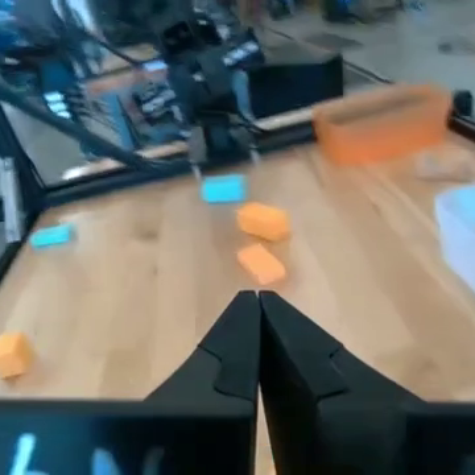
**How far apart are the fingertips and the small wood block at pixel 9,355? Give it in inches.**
15.7 in

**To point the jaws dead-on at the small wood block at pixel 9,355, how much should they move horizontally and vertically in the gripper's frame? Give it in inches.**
left by 8.6 in / down by 8.1 in

